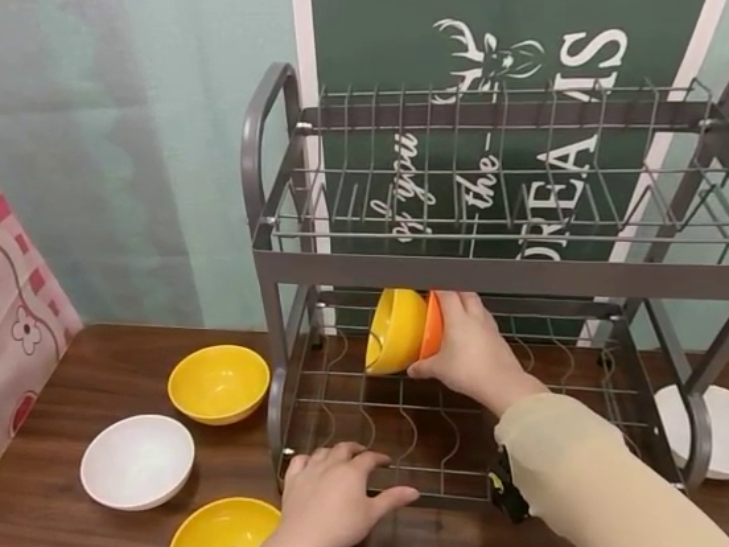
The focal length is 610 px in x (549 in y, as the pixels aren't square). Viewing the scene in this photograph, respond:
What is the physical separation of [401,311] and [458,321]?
0.08 m

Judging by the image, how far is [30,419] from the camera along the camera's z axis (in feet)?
2.22

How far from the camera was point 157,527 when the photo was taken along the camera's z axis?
1.879 feet

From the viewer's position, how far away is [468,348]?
52.4 centimetres

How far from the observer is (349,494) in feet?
1.52

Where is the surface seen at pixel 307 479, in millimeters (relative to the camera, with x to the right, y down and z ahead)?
(-47, 190, 495)

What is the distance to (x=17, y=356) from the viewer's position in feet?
2.11

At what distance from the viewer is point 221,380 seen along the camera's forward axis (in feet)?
2.21

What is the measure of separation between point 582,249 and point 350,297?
26.9 cm

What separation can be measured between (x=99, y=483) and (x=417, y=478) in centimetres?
31.8

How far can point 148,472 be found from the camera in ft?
1.83

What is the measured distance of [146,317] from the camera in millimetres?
789

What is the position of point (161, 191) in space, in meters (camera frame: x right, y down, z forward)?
(-0.216, -0.097, 0.637)

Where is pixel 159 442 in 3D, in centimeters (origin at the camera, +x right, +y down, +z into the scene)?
(-20.3, 18.6, 57.7)

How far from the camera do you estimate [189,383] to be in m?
0.65
